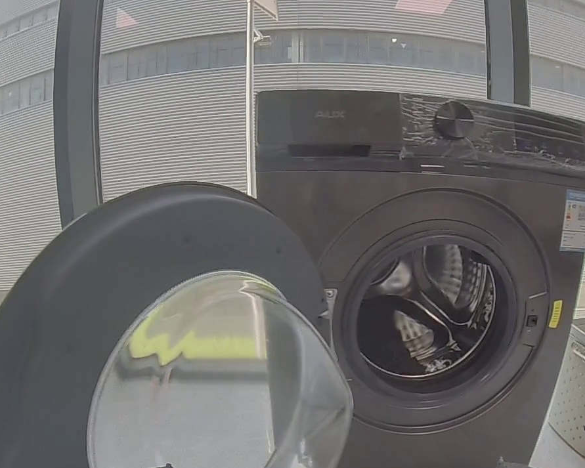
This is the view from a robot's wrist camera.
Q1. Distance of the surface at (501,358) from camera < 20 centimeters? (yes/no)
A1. no

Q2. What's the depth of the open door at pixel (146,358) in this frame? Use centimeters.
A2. Depth: 25.7 centimeters.

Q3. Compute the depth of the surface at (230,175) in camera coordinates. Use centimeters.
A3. It's roughly 118.1 centimeters from the lens.

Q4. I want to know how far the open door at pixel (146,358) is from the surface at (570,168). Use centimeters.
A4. My estimate is 66.5 centimeters.

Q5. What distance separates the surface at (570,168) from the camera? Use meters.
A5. I'd estimate 0.474 meters.

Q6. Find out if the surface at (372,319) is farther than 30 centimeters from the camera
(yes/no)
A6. yes

